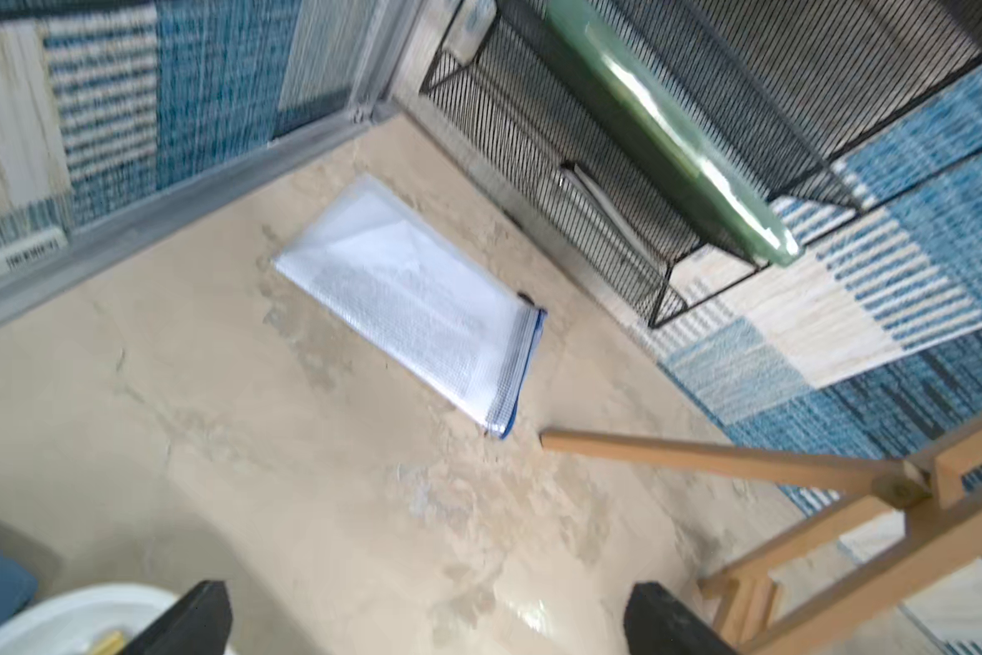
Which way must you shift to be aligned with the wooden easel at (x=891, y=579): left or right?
Right for the wooden easel at (x=891, y=579).
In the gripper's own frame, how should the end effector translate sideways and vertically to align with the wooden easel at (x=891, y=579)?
It's 0.222 m to the right and 0.091 m down.
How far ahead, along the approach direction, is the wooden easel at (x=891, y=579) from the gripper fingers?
Still 0.074 m.
